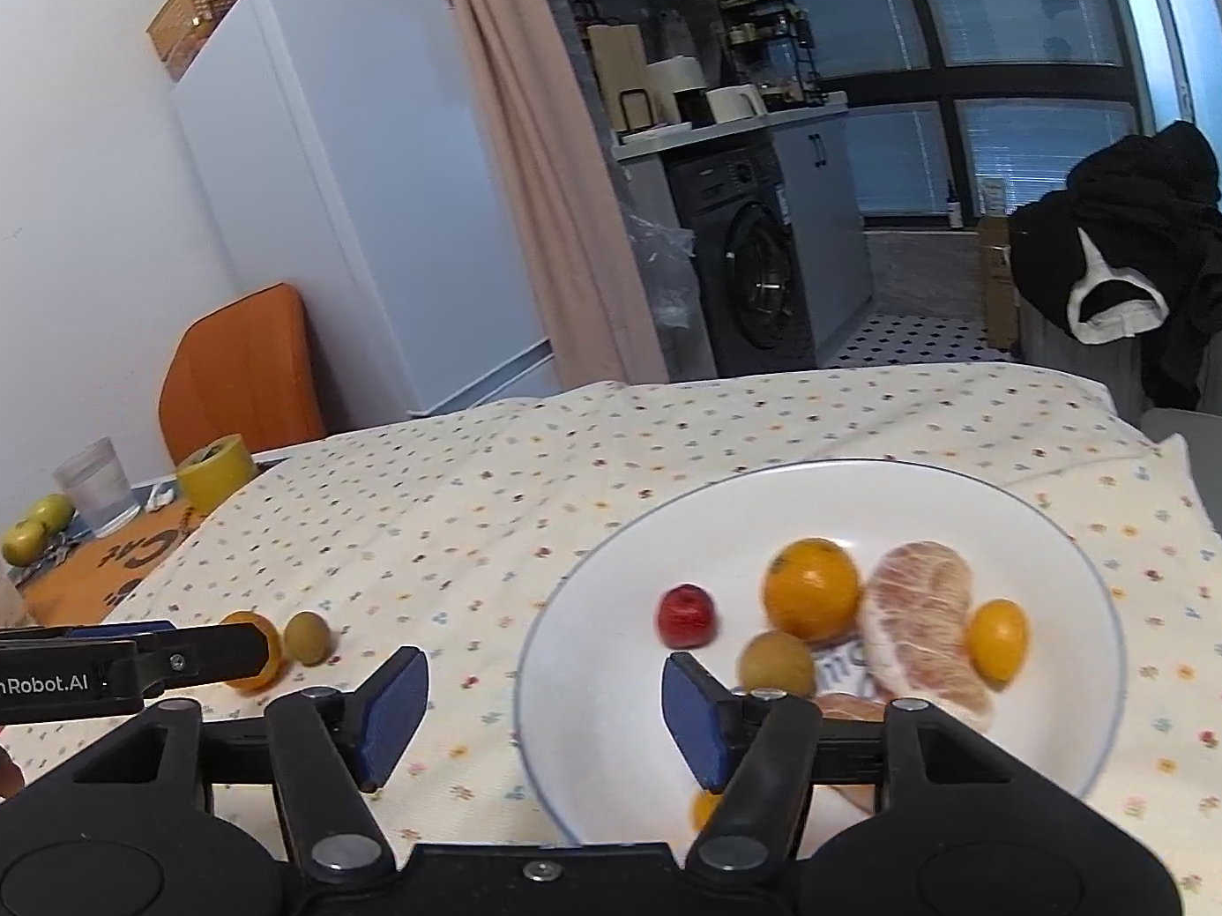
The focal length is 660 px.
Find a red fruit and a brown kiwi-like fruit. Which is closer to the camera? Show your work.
Red fruit: pixel (687, 621), depth ≈ 24.4 cm
Brown kiwi-like fruit: pixel (304, 637), depth ≈ 32.0 cm
Depths: 24.4 < 32.0
Answer: red fruit
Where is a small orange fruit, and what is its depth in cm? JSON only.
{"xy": [814, 582], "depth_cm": 21.5}
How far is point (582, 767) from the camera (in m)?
0.20
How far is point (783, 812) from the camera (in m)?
0.06
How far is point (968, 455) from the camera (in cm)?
30.1
